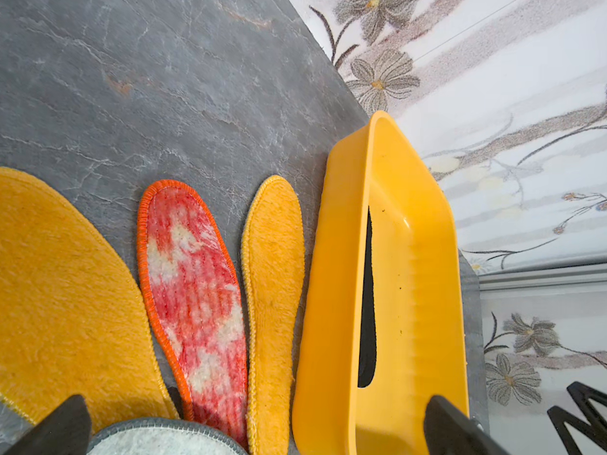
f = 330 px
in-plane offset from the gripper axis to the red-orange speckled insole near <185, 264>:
0.05 m left / 0.03 m down
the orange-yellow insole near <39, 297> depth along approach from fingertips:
0.07 m
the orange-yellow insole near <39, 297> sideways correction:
0.11 m left
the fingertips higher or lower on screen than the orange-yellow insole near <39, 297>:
lower
